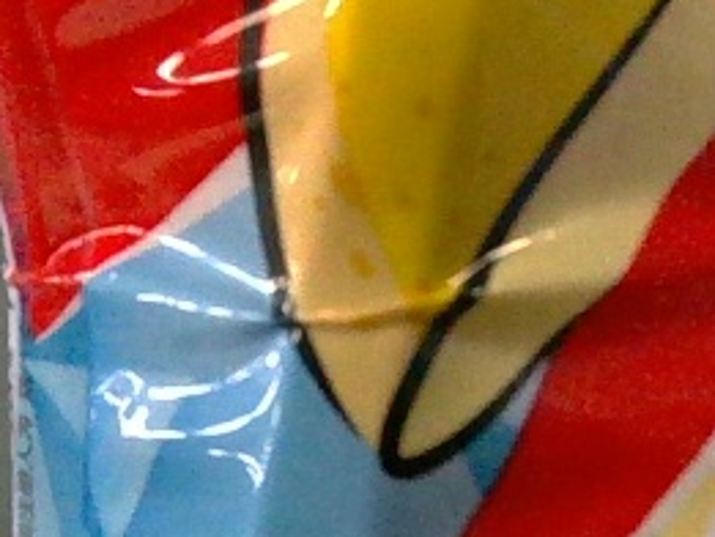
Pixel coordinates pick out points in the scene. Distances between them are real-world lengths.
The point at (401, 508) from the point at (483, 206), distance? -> About 1.8 centimeters.
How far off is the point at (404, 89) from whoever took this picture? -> About 6.2 centimeters.
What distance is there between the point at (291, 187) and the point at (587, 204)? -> About 1.8 centimeters.
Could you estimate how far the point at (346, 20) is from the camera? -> About 6.2 centimeters.
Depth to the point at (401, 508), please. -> About 6.2 centimeters.
